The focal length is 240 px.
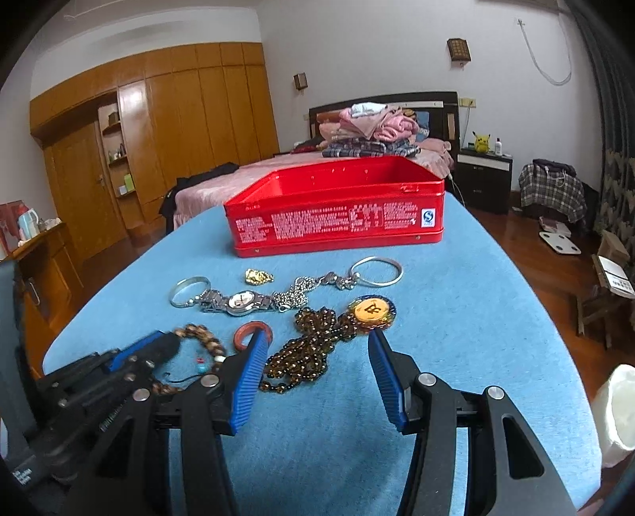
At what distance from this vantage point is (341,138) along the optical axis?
1.439m

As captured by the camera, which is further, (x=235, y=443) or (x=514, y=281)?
(x=514, y=281)

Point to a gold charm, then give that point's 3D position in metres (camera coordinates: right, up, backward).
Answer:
(258,276), at (-0.059, -0.006, -0.236)

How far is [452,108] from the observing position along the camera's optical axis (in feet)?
5.348

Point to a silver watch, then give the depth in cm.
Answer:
(235, 301), 20.1 cm

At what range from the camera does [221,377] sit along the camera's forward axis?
76 mm

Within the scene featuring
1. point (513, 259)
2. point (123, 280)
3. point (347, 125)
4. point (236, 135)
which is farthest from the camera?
point (236, 135)

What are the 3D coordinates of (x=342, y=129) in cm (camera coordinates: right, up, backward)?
(16.5, 92.5, -140.4)

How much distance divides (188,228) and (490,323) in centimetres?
52.3

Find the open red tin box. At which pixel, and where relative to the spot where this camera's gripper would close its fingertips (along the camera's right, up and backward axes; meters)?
(337, 214), offset (0.019, 0.093, -0.114)

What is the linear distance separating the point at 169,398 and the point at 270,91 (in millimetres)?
4279

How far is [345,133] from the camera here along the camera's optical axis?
54.98 inches

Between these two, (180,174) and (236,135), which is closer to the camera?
(180,174)

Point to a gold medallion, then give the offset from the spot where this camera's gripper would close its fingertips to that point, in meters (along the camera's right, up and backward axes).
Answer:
[372,310], offset (0.037, 0.009, -0.035)

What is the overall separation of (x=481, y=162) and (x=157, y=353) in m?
2.120

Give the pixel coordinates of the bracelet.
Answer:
(205, 341)

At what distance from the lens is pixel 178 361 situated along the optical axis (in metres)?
0.153

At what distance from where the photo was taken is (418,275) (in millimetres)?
203

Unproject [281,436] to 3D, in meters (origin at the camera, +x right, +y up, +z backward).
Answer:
(-0.018, -0.084, -0.103)

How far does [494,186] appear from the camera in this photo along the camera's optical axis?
1.461m

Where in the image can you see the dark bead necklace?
[305,353]

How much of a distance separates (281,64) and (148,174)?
2485mm

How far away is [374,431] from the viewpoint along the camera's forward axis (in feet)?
0.324
